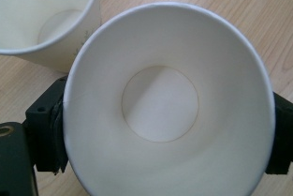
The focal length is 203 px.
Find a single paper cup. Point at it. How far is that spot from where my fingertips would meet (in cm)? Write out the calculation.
Where the fingertips would meet: pixel (150, 95), depth: about 11.2 cm
Single paper cup: pixel (168, 107), depth: about 12.3 cm
Ahead = object depth - fingertip depth = 12.3 - 11.2 = 1.1 cm
Right of the fingertips: about 1.2 cm
Down from the fingertips: about 0.8 cm
Total distance = sqrt(ahead^2 + right^2 + down^2) = sqrt(1.1^2 + 1.2^2 + 0.8^2) = 1.8 cm
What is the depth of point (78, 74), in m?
0.076
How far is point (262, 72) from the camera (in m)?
0.069
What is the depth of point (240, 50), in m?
0.074
